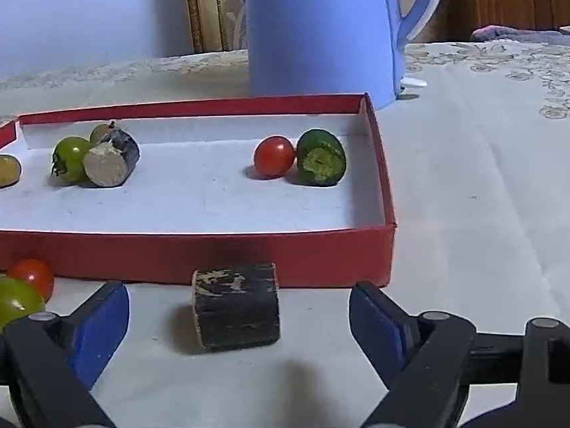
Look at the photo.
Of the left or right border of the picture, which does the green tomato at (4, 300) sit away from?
right

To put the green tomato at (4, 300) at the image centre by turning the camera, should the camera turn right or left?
left

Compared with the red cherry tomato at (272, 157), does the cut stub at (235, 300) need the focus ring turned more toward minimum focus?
yes

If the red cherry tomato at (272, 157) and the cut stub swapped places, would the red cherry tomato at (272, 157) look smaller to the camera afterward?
no

